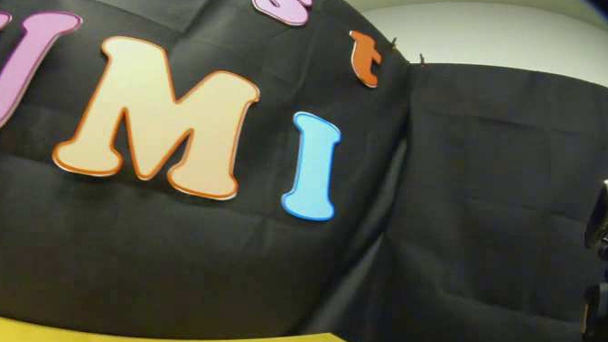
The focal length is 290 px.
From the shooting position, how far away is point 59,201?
0.347 meters

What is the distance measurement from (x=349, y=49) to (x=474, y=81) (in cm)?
47.9

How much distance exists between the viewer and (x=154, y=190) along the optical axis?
0.463 metres

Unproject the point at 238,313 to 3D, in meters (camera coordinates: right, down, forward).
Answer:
(-0.138, 0.350, 0.545)

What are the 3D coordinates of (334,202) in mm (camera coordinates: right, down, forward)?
(81, 92, 752)

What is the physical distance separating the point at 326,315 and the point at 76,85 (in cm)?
87.3

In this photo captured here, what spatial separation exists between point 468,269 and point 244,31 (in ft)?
3.008

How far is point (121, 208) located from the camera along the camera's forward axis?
0.419 meters

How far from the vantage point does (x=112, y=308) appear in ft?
1.239

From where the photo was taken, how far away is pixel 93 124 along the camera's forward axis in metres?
0.396

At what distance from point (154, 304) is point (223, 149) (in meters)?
0.373

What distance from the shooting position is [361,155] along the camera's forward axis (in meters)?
0.843

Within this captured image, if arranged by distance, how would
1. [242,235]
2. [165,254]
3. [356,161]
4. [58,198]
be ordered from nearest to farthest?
1. [58,198]
2. [165,254]
3. [242,235]
4. [356,161]

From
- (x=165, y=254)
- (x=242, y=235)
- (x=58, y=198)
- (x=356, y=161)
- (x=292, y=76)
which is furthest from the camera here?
(x=356, y=161)

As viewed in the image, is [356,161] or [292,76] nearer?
[292,76]

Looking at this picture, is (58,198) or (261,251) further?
(261,251)

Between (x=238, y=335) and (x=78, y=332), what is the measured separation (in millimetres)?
359

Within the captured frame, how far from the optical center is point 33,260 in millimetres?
299

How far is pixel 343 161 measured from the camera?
78.8 cm

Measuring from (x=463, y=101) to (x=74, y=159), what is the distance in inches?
43.42

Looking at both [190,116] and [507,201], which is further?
[507,201]

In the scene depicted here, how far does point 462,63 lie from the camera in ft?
3.078

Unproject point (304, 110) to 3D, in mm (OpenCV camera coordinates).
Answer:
(3, -172, 708)
